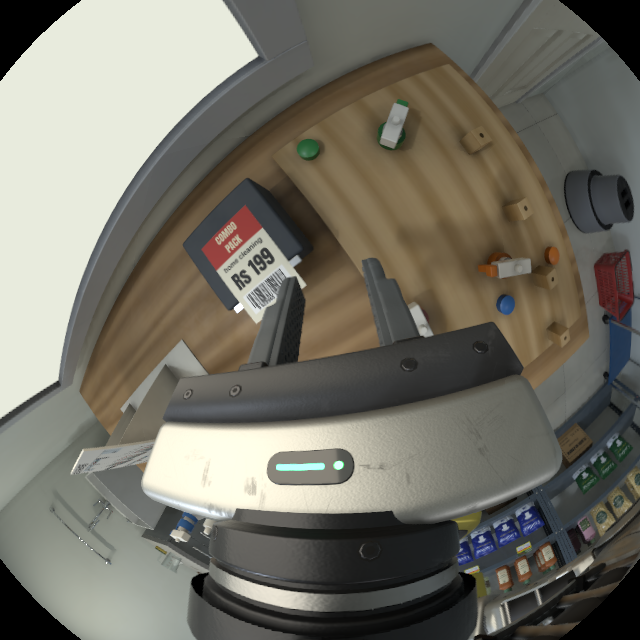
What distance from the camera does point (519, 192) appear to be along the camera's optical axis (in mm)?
233

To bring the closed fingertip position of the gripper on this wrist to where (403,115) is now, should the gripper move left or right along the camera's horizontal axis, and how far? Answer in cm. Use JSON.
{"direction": "right", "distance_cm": 8.8}

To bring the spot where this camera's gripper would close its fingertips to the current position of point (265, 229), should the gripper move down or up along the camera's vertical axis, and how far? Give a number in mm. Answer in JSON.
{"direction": "up", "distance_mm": 73}

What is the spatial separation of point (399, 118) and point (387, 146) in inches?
2.02

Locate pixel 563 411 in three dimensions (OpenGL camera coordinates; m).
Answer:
(2.024, -0.761, -1.152)

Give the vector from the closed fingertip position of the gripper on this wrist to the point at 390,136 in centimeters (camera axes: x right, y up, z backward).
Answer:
(7.1, 18.0, -5.6)

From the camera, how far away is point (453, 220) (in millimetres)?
267

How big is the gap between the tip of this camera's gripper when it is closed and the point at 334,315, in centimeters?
18.8

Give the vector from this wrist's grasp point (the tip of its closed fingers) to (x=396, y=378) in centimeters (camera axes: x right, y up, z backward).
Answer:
(1.1, -3.9, 9.5)

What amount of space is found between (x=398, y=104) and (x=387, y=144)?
5.8cm

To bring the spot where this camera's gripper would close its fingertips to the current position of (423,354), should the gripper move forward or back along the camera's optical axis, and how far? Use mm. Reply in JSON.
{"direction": "back", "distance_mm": 92}

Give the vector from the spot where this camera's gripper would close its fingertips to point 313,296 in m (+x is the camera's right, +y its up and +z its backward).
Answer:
(-0.017, 0.008, -0.183)

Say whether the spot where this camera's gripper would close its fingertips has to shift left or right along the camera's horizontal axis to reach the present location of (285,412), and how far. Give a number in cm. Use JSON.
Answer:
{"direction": "left", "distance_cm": 1.6}

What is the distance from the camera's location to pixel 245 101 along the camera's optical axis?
179 millimetres

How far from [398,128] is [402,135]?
1.28 inches

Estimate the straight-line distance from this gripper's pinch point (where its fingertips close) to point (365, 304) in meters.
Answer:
0.185

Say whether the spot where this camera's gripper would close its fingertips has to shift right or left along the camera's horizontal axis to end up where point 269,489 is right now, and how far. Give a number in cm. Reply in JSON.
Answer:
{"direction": "left", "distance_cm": 1.8}

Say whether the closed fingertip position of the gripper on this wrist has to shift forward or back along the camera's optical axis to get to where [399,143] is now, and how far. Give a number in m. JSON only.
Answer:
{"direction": "forward", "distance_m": 0.080}

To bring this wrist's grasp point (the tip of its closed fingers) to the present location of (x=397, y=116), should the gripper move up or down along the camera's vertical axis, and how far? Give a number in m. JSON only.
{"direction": "up", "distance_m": 0.209}

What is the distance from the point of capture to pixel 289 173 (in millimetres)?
278
